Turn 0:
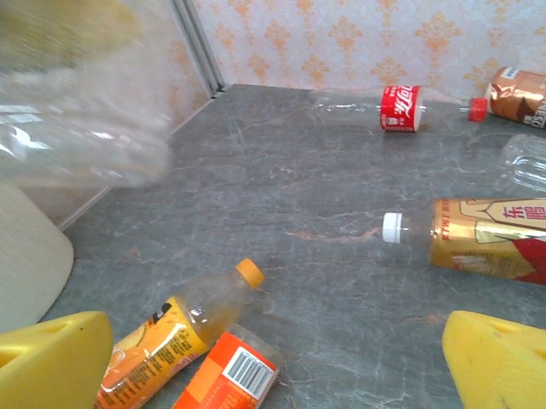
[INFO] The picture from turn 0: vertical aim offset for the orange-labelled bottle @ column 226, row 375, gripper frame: Down: 6 inches.
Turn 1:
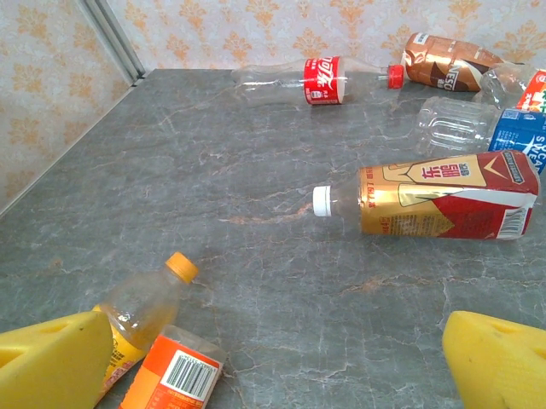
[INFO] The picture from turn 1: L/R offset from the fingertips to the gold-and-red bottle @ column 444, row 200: Right: 5 inches.
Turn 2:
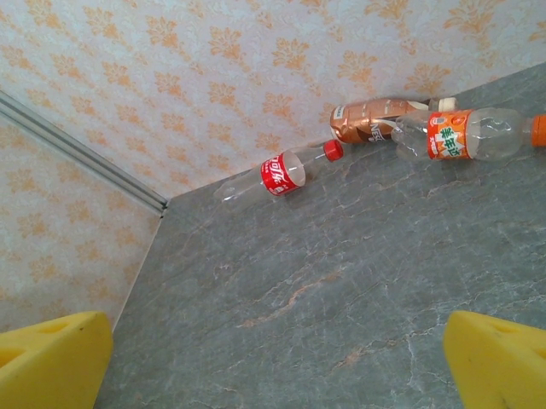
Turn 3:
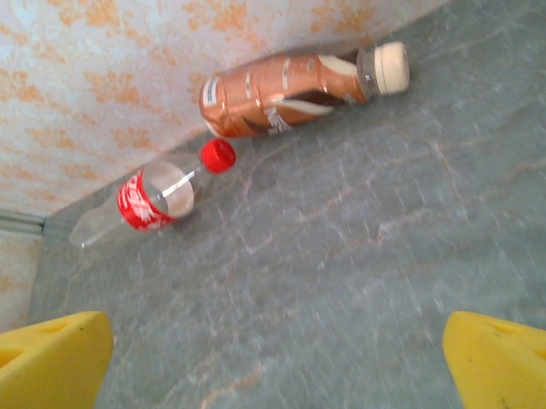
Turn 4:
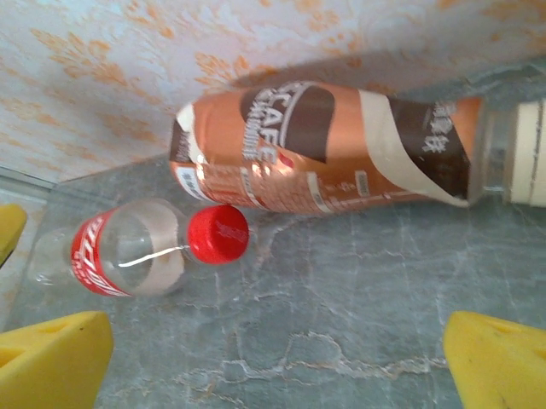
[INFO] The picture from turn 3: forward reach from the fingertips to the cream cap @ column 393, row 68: 7 inches.
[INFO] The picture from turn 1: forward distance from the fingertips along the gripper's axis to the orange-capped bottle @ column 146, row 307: 6 inches.
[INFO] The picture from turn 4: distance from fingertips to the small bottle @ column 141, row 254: 5 inches.
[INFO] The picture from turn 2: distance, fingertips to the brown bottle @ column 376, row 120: 16 inches.
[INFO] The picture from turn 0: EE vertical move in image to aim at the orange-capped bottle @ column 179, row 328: Down.
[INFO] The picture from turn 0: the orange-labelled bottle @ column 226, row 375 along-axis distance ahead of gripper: 4 inches.
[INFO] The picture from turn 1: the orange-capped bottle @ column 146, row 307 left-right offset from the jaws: Left: 4 inches.
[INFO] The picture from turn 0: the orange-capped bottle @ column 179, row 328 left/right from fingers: Left: 3 inches.
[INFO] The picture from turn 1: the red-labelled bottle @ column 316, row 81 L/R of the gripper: Right.
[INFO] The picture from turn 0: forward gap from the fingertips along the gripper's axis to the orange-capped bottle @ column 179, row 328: 6 inches.
